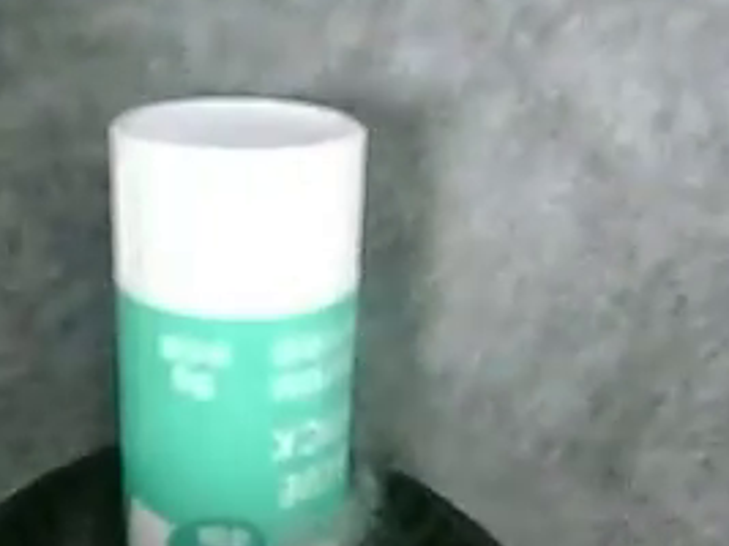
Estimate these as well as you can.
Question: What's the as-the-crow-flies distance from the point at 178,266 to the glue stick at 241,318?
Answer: 0.6cm

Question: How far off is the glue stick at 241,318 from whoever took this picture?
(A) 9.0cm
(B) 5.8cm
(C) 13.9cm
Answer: A

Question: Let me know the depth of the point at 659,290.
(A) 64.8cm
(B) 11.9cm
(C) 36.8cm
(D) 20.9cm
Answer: B

